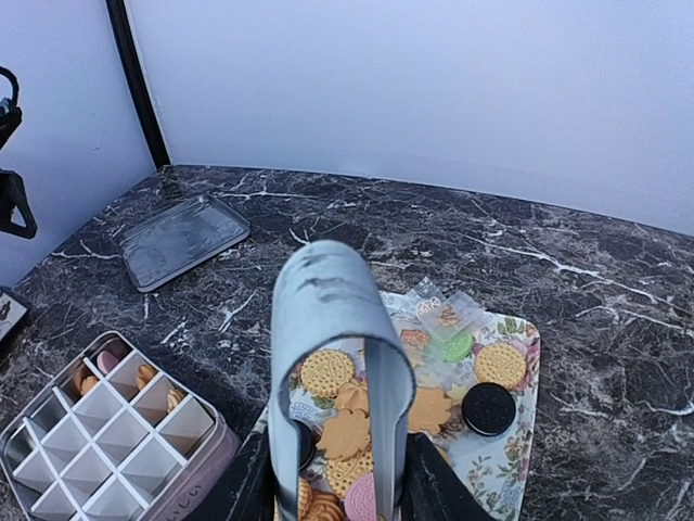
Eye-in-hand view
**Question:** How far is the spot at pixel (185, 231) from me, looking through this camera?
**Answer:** About 21.5 in

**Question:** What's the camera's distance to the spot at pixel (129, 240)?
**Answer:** About 21.7 in

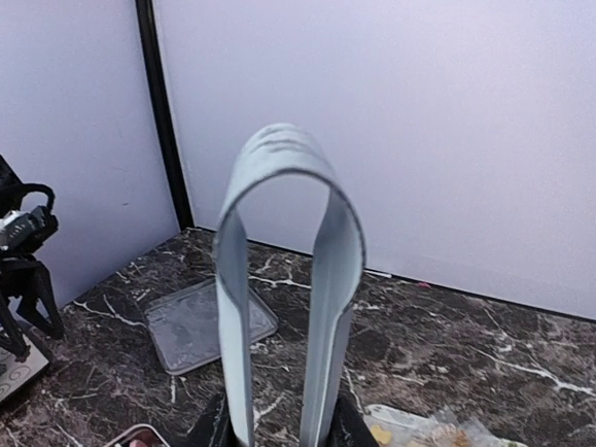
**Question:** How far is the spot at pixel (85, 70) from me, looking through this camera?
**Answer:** About 23.4 in

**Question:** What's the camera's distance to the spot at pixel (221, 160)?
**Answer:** About 29.6 in

